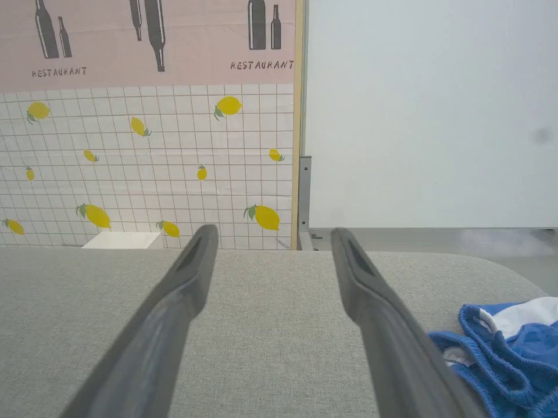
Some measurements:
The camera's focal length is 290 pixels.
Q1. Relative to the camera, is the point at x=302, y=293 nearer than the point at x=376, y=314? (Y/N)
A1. N

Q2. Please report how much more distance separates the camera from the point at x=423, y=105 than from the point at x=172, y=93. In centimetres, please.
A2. about 12.8 cm

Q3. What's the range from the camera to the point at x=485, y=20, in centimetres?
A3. about 84.2 cm

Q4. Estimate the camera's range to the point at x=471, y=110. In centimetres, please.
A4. about 94.0 cm

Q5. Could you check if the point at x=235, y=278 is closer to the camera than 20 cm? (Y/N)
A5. N

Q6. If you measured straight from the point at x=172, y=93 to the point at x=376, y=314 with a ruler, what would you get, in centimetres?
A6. about 88.2 cm

